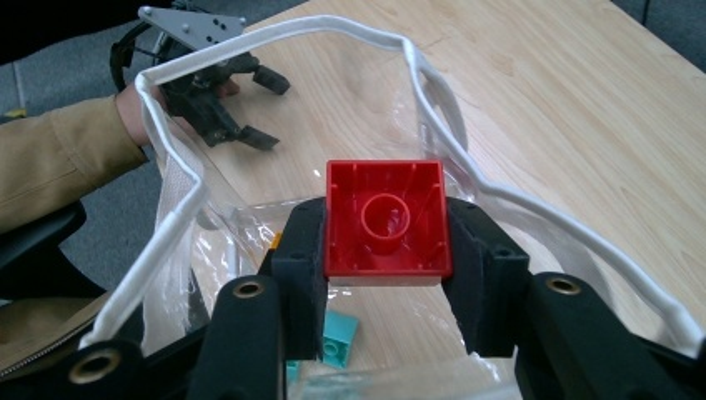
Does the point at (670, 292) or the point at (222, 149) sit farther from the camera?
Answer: the point at (222, 149)
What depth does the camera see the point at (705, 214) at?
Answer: roughly 34.7cm
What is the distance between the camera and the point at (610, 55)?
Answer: roughly 43.2cm
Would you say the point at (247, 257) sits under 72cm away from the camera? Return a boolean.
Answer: true
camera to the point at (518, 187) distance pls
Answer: roughly 37.1cm
